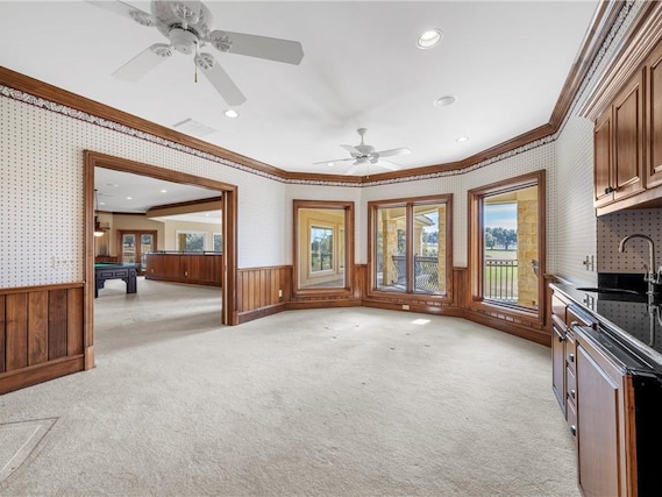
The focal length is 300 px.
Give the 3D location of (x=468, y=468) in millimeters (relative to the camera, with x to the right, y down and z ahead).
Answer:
(750, 1204, 1689)

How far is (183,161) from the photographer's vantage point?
4.02 meters

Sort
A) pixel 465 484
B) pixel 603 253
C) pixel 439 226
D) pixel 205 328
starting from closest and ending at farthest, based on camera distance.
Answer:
pixel 465 484 → pixel 603 253 → pixel 205 328 → pixel 439 226

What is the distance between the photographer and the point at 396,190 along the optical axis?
234 inches

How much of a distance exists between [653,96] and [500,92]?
5.12ft

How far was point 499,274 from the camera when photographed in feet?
18.6

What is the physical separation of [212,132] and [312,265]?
5.44 metres

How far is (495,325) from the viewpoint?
4.54m

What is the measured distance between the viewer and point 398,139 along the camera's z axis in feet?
13.5

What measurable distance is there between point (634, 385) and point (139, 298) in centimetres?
823

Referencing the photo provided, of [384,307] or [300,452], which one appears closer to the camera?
[300,452]

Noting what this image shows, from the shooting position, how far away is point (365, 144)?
418 centimetres

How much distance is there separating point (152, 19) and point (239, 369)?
2.79 metres

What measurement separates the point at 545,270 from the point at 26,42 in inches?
215

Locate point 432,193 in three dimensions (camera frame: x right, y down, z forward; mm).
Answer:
(1830, -990, 5580)

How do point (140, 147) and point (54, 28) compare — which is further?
point (140, 147)

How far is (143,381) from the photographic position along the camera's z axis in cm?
271

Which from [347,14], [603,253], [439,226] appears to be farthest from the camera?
[439,226]

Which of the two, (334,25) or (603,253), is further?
(603,253)

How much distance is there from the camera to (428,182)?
5630mm

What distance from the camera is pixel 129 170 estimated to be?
3440mm

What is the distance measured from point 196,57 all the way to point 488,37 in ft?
6.51

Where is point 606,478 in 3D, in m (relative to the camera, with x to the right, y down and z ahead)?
(1.00, 0.83, 1.13)
